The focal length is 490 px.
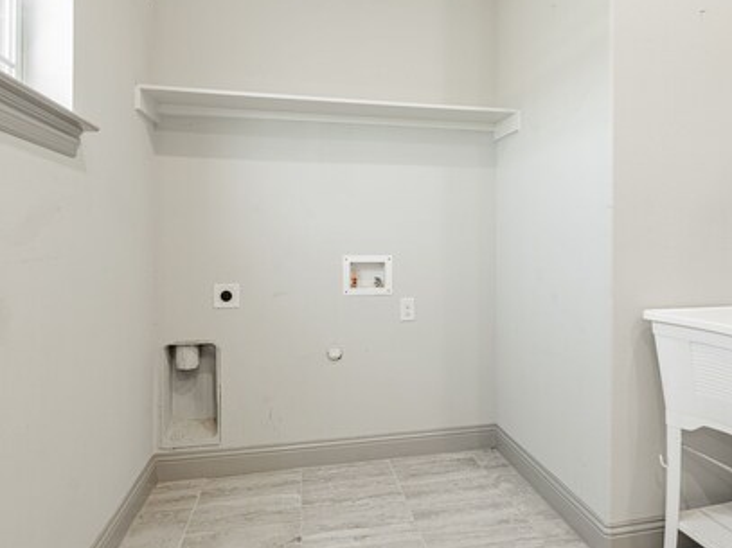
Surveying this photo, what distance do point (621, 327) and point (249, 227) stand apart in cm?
165

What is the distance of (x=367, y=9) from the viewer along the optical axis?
238cm

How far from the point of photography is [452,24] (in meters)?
2.43

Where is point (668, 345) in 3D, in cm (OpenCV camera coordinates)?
(96, 23, 149)

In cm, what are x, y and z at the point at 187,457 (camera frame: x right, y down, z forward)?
(-79, 83, 240)

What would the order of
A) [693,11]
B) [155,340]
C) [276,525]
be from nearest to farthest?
[693,11], [276,525], [155,340]

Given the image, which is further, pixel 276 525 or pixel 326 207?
pixel 326 207

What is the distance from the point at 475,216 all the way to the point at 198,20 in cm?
161

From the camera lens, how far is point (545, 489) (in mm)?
2036

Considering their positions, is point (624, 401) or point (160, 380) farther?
point (160, 380)

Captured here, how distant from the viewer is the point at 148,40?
7.27ft

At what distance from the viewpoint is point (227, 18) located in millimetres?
2313

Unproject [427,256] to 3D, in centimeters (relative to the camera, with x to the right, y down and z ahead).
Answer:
(32, -10, 250)

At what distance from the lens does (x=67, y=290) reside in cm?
149

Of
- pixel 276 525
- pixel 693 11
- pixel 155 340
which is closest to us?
pixel 693 11

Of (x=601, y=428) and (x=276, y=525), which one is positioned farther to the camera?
(x=276, y=525)

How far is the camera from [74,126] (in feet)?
4.74

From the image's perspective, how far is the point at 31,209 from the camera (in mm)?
1271

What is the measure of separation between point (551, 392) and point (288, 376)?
1213mm

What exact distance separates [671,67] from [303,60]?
1.60m

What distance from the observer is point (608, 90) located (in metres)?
1.54

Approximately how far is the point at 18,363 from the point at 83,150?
0.66 meters

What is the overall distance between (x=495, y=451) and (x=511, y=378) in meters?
0.44
